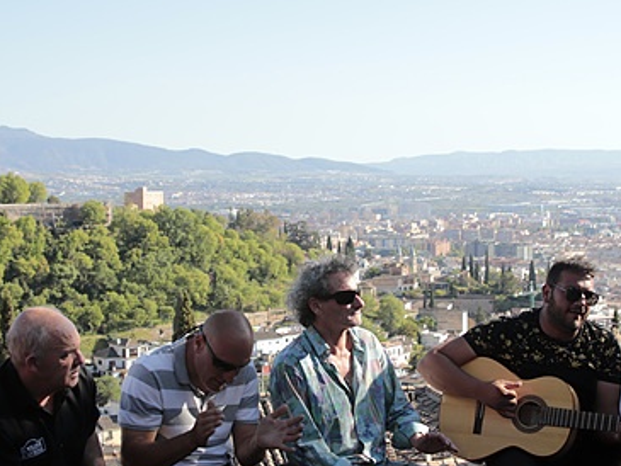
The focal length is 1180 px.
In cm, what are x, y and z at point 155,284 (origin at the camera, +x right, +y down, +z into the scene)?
(-810, 272, 6177)

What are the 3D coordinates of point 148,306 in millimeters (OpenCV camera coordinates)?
(-7977, 3658, 58278)

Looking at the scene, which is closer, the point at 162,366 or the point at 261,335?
the point at 162,366

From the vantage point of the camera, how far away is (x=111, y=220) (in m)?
66.8

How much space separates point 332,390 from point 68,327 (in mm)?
901

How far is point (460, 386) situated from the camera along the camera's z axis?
4.07 meters

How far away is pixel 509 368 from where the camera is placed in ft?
13.5

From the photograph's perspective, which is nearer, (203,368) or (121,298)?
(203,368)

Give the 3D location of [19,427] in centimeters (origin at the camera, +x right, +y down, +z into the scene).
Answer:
(-80, 53, 324)

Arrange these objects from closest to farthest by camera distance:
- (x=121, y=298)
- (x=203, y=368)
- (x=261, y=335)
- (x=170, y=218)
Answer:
(x=203, y=368) → (x=261, y=335) → (x=121, y=298) → (x=170, y=218)

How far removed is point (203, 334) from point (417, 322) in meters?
66.7

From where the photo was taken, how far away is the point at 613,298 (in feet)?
212

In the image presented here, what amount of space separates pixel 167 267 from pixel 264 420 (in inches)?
2387

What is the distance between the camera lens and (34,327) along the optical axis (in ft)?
10.7

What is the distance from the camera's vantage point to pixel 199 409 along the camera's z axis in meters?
3.63

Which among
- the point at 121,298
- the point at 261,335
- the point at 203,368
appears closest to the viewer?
the point at 203,368

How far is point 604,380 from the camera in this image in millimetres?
4089

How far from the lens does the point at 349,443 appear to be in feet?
12.3

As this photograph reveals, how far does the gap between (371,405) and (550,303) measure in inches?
31.1

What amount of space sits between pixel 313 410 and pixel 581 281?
1082 millimetres

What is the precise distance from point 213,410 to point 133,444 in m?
0.30

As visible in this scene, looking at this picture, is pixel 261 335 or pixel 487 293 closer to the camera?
pixel 261 335

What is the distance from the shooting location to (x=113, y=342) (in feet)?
169
